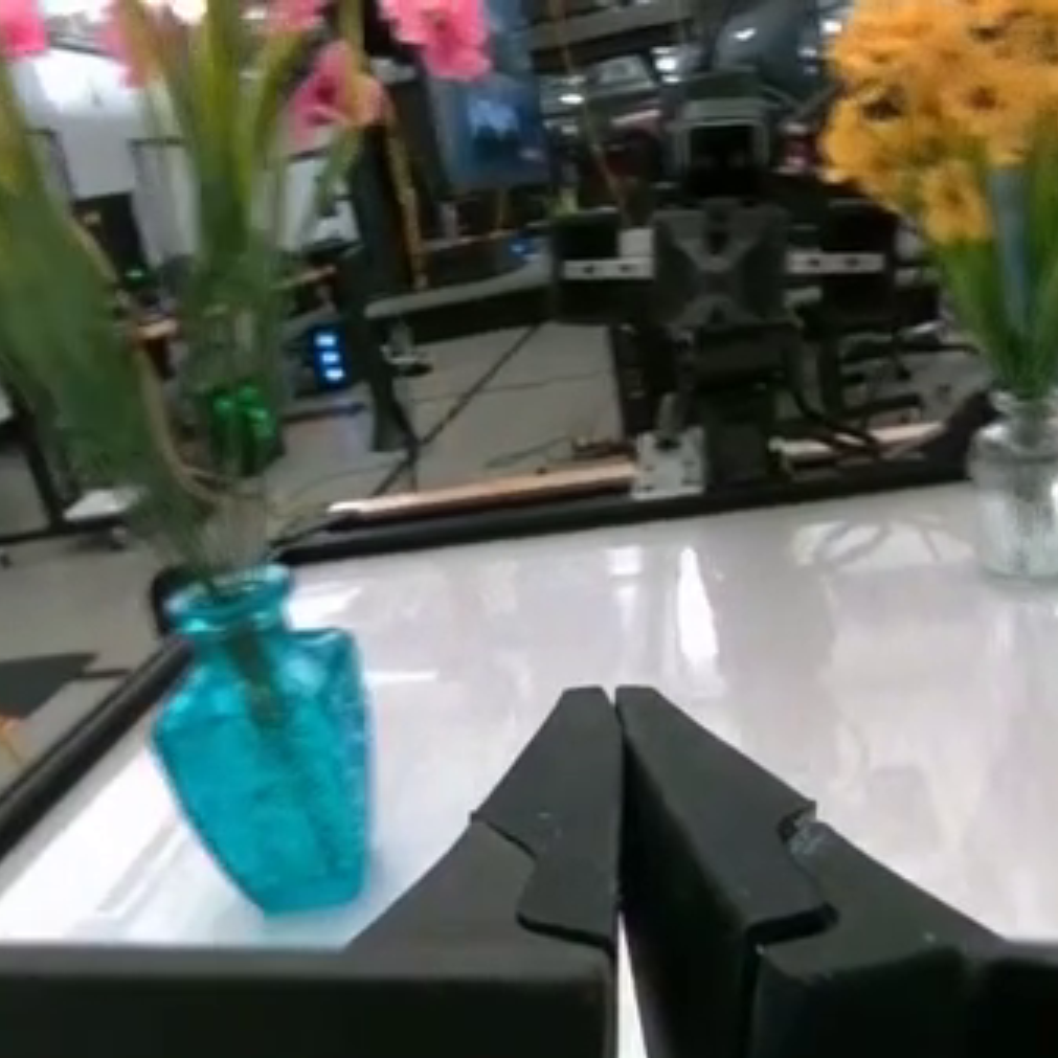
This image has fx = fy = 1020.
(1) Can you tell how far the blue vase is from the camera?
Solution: Approx. 0.374 m.
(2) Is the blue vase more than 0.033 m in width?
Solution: Yes.
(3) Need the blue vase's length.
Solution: Approx. 0.133 m.
